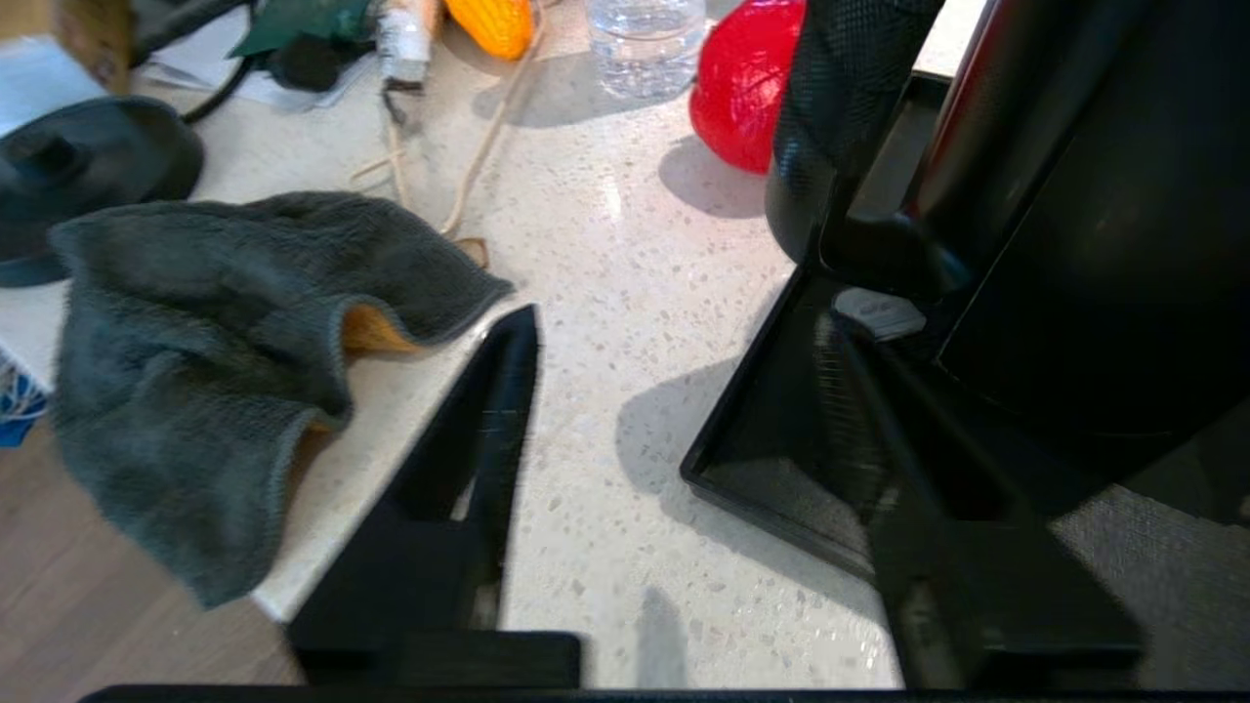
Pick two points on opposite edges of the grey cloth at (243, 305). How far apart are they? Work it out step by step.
Actual size: about 16.1 cm
Edges: (86, 489), (341, 191)
Size in the image = sqrt((341 - 86)^2 + (489 - 191)^2) = 392 px
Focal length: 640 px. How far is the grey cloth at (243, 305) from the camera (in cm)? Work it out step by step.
Depth = focal length * actual size / size in the image = 640 * 16.1 / 392 = 26.3 cm
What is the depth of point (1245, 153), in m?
0.14
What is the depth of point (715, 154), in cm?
31.6
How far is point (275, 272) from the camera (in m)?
0.26
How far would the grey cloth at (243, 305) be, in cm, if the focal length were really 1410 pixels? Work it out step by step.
Depth = focal length * actual size / size in the image = 1410 * 16.1 / 392 = 57.9 cm
